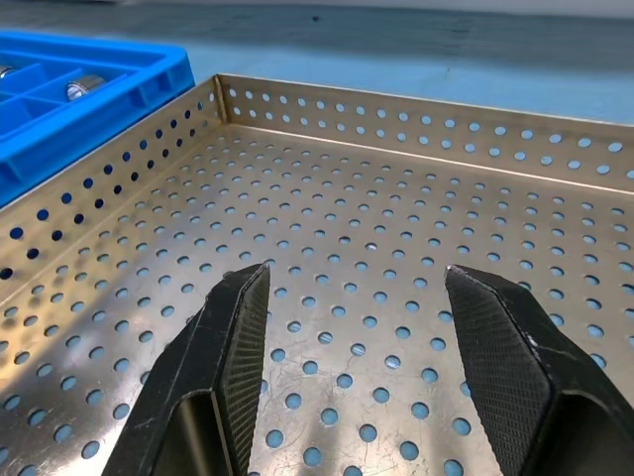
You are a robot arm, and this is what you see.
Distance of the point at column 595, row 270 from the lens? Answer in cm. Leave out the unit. 18.5
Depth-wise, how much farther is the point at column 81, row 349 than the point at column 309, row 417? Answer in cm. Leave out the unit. 2.8
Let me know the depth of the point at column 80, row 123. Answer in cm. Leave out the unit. 21.7
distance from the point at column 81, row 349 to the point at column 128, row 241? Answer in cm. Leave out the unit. 6.9
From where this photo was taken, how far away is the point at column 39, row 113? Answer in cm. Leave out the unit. 29.5
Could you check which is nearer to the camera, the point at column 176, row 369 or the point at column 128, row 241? point at column 176, row 369
